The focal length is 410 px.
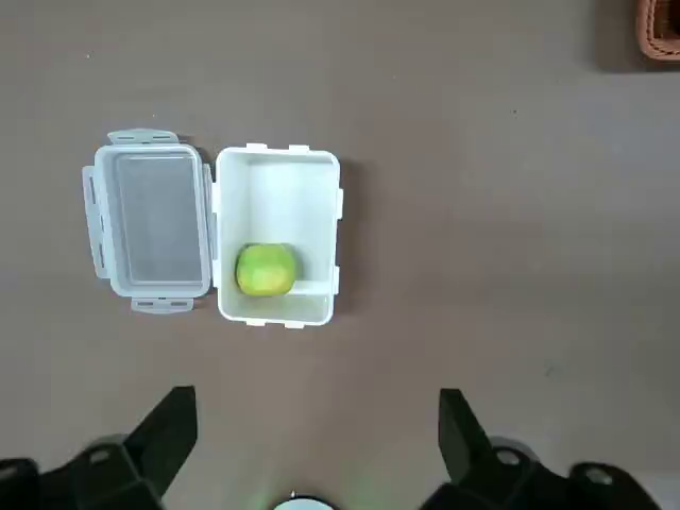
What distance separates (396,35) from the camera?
1.816 ft

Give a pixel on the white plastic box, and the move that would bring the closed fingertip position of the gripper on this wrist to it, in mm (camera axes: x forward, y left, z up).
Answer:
[278, 207], offset (446, 83, 128)

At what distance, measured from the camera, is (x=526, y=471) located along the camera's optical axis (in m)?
0.09

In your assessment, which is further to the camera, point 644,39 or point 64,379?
point 64,379

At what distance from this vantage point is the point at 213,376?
0.67 metres

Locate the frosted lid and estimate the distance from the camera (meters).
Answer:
(159, 222), 0.616 meters

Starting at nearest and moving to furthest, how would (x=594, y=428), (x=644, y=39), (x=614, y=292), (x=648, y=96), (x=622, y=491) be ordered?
(x=622, y=491), (x=644, y=39), (x=648, y=96), (x=614, y=292), (x=594, y=428)

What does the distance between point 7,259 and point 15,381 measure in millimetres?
210

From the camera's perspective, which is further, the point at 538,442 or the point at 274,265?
the point at 538,442

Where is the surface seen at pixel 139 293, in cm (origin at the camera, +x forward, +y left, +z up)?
(62.1, 30.6, -5.0)

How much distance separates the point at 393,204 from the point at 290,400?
354mm

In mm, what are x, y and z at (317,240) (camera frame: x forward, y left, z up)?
(609, 36, 30)

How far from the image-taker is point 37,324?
659 millimetres

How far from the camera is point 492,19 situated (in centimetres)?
54.5

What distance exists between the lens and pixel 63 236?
62.8cm

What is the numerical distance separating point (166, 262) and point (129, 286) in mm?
67

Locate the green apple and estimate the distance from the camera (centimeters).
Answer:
[266, 269], 54.0 centimeters

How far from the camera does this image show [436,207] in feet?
1.96

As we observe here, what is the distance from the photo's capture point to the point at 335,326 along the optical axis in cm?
64.2

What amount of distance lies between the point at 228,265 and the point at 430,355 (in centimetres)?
33.6
